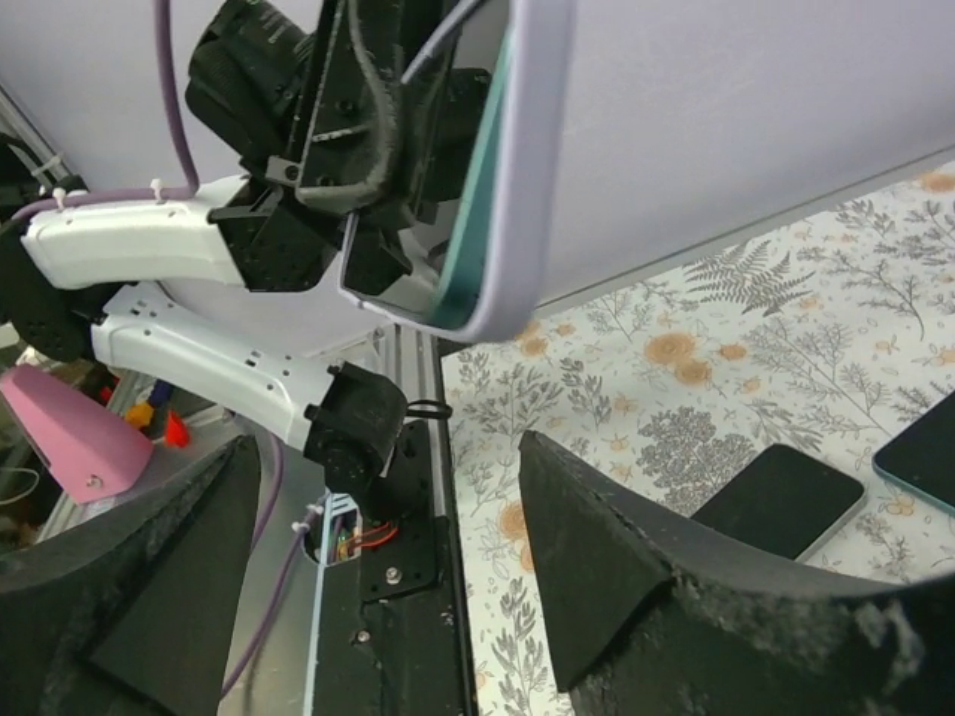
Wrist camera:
[request] Along the direction of approach, how far does the phone at x=787, y=503 lie ahead of the tips?
[reply] 5.0 in
[request] I need the approach-axis distance from the fingertips to the lilac case at x=514, y=264.
[reply] 0.3 in
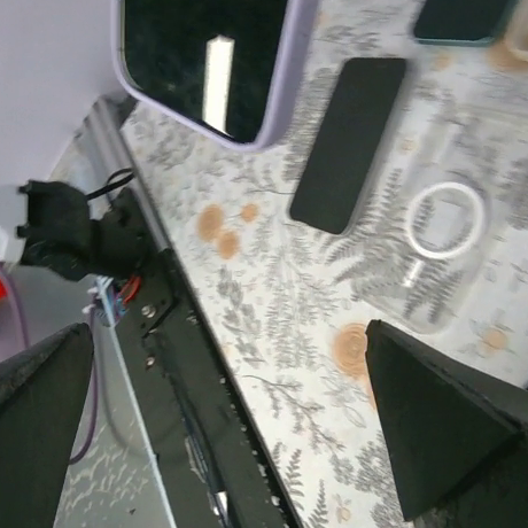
[request] Along the direction of approach, how far does the lilac case at x=292, y=39 lie ahead of the tips?
[reply] 1.9 in
